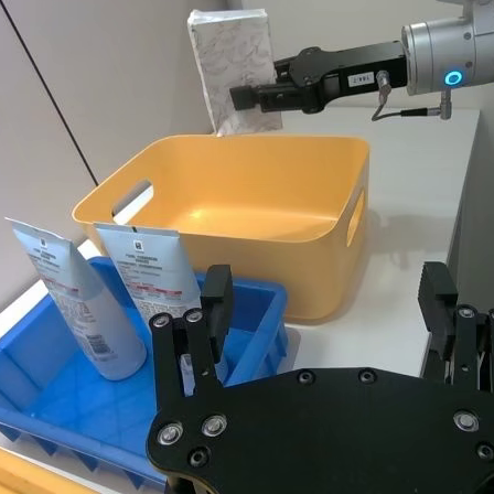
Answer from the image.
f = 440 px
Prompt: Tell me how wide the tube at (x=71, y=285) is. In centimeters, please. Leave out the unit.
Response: 4.3

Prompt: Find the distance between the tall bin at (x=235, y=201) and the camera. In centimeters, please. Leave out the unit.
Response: 59.5

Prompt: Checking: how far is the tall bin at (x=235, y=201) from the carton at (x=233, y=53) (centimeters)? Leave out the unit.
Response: 27.0

